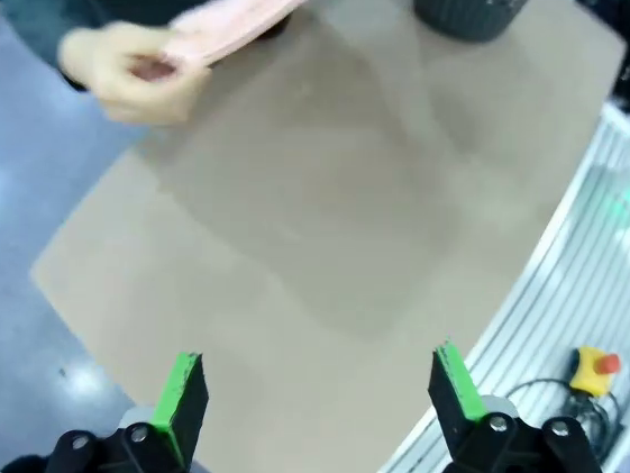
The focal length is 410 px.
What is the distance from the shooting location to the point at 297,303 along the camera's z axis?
0.539 m

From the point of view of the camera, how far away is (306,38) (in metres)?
0.666

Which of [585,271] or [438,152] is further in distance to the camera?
[585,271]

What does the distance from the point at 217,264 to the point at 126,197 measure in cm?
18.9

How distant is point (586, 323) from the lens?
2.216 feet

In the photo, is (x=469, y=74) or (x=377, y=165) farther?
(x=469, y=74)

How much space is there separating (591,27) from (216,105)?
854 mm

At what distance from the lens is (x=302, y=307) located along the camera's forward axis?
53.8 cm

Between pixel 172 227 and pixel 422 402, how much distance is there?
42.8cm

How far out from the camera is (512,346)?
0.665m

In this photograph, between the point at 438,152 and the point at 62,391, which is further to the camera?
the point at 62,391

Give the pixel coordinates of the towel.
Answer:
(255,8)

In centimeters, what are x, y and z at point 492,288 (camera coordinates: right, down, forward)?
(25.5, 7.3, 54.4)

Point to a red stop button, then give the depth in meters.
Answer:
(600, 365), 0.572 meters

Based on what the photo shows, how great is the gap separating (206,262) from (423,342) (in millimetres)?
319

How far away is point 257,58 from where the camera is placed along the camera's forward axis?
2.143 ft

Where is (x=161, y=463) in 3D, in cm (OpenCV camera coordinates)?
(-3.8, 5.5, 8.3)

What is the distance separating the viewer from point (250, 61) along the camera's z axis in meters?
0.652

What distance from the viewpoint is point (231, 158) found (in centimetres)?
59.9
